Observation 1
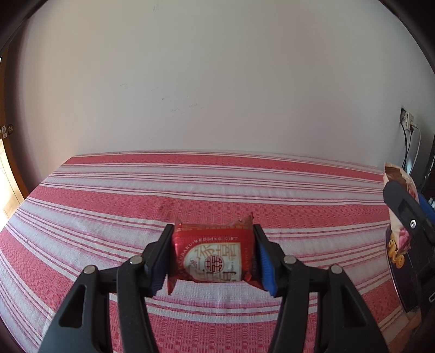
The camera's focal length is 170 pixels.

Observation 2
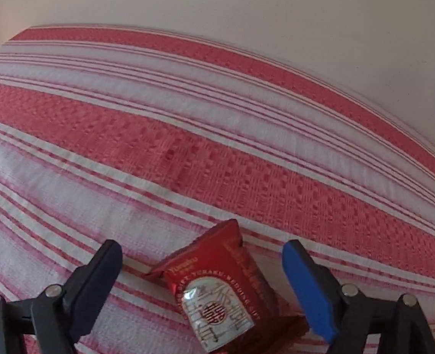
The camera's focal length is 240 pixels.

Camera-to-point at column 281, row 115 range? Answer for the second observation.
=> 224 mm
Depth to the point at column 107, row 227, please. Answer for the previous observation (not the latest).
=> 203 mm
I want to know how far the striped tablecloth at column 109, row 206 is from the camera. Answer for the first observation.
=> 241 mm
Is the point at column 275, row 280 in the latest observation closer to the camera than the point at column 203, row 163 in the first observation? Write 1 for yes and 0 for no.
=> 1
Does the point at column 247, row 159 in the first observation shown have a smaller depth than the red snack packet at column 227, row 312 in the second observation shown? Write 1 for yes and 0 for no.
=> 0
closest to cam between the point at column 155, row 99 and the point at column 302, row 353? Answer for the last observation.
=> the point at column 302, row 353
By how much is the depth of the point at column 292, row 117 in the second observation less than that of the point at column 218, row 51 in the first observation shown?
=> 62 mm
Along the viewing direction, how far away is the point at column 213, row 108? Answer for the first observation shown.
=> 371 mm
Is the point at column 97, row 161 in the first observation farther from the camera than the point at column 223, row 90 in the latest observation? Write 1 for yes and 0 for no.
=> 1
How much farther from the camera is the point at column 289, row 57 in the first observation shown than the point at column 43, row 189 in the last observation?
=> 149 mm
